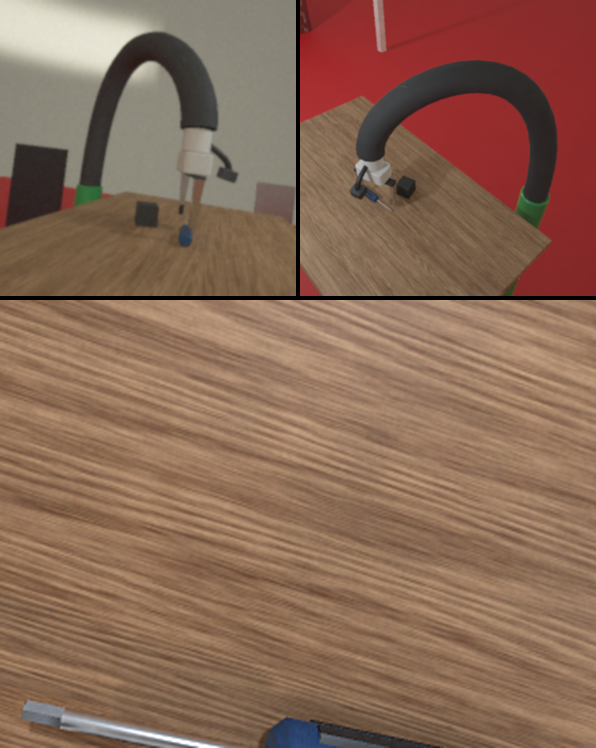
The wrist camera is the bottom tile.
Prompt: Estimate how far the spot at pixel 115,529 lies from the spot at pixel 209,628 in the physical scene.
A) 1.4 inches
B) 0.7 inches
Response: A) 1.4 inches

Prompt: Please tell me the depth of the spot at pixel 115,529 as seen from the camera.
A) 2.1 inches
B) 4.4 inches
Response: B) 4.4 inches

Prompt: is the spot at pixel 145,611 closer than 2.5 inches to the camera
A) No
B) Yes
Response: A) No

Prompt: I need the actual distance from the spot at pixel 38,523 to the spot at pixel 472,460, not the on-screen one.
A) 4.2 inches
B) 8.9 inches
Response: A) 4.2 inches

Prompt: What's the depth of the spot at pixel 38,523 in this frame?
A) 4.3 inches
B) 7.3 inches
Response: A) 4.3 inches

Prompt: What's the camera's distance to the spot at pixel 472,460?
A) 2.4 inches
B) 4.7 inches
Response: B) 4.7 inches

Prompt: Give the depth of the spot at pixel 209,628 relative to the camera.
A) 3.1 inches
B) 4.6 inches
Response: B) 4.6 inches

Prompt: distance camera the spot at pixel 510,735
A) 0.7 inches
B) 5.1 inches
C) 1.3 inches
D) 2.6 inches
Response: B) 5.1 inches

